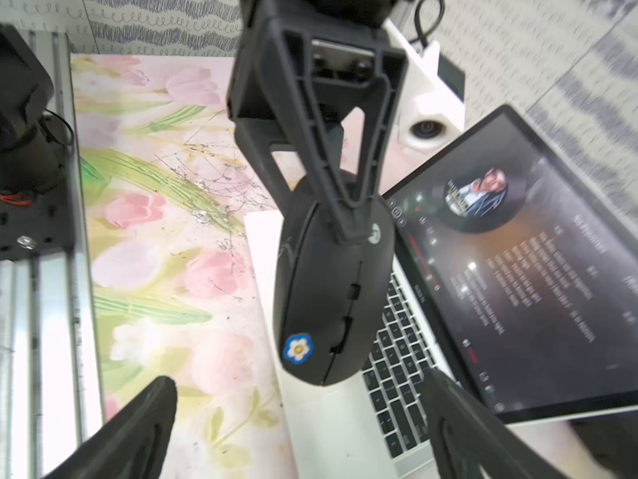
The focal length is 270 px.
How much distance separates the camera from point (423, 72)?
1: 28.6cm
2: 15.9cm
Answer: 2
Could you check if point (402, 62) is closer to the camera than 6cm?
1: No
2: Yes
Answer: 1
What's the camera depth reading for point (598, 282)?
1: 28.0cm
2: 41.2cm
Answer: 1
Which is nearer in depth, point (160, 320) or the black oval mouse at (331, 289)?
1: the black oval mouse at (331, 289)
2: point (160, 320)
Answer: 1
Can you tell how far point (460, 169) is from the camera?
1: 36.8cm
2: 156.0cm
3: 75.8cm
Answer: 1
